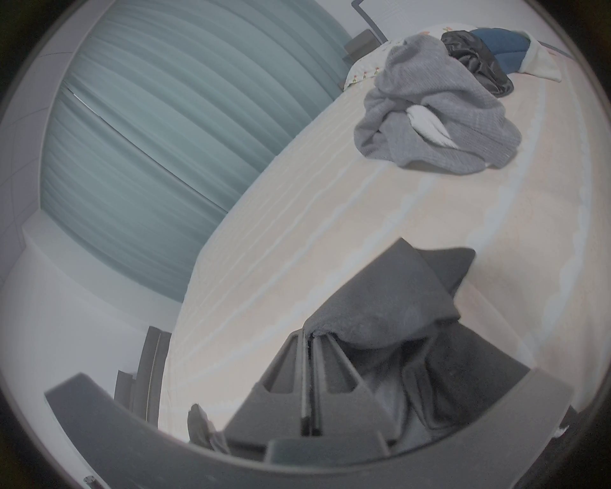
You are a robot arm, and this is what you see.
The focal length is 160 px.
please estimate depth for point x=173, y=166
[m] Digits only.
0.970

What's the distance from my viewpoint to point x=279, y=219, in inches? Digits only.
13.7

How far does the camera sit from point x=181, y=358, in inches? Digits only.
15.0

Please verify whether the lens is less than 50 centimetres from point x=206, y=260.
no

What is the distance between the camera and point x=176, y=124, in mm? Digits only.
801

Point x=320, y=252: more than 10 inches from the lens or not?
no

